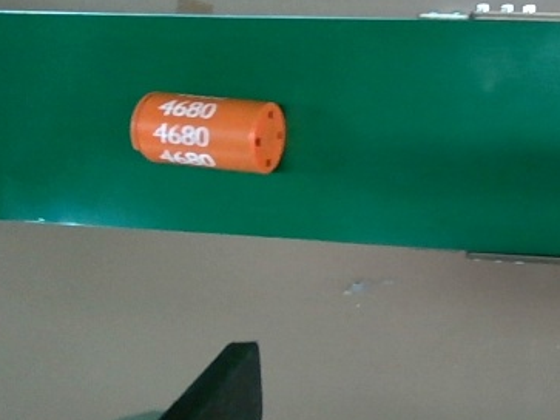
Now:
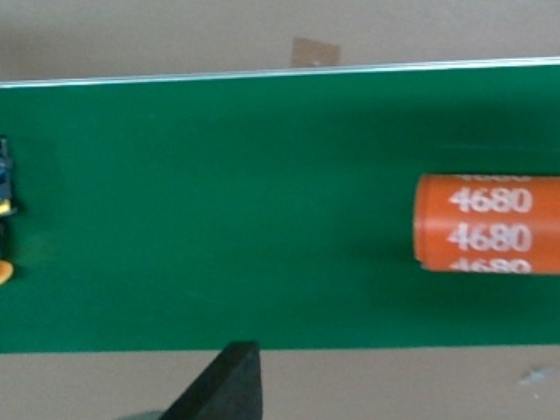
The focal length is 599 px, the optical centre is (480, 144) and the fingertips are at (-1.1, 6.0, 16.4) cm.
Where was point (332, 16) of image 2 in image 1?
out of view
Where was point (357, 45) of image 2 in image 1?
[225, 5]
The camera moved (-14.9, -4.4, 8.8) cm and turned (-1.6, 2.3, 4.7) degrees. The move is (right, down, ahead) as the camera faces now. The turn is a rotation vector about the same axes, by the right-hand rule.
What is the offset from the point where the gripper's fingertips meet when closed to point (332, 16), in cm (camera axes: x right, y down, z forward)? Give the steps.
Match in image 1: out of view, so can't triangulate
Depth by eye ≈ 35.2 cm
Right of the camera = (x - centre x) * depth / focal length = (332 - 480) * 35.2 / 599 = -8.7 cm
Down from the camera = (y - centre y) * depth / focal length = (16 - 144) * 35.2 / 599 = -7.5 cm
From the fingertips = (right, down, depth) - fingertips = (-8.7, -7.5, 35.2) - (-1.1, 6.0, 16.4) = (-7.6, -13.5, 18.8) cm
Would closing now pinch that exact spot? no
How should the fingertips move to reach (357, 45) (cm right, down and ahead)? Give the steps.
Match in image 1: (225, 5)
Lens distortion: small
With the camera's turn undone = (225, 5) rotated by (1.6, -2.3, -4.7) degrees = (183, 7)
Shift in x = 183 - 357 = -174 px
Pixels from centre = 183 - 480 = -297 px
Depth = (focal length * move right - pixels from centre * move ahead) / shift = (599 * (-14.9) - (-297) * 8.8) / (-174) = (-8925.1 - (-2613.6)) / (-174) = -6311.5 / (-174) = 36.3 cm
Right of the camera = (x - centre x) * depth / focal length = (357 - 480) * 36.3 / 599 = -7.5 cm
Down from the camera = (y - centre y) * depth / focal length = (45 - 144) * 36.3 / 599 = -6.0 cm
From the fingertips = (right, down, depth) - fingertips = (-7.5, -6.0, 36.3) - (-1.1, 6.0, 16.4) = (-6.4, -12.0, 19.9) cm
Would closing now pinch that exact spot? no
